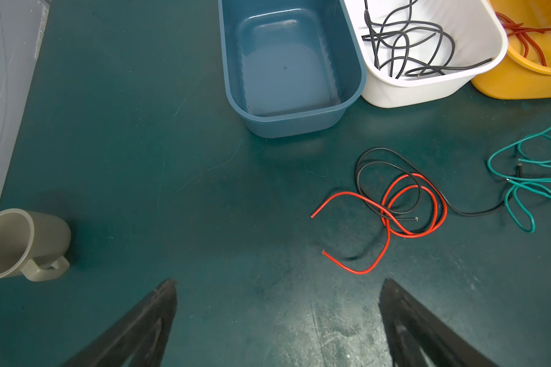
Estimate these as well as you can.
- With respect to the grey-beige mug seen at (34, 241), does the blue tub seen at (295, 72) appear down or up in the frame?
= up
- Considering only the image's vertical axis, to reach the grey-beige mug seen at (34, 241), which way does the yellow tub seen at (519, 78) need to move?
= down
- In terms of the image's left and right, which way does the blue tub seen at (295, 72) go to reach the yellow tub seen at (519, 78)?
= right
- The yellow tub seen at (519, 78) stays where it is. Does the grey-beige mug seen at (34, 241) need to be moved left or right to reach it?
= right
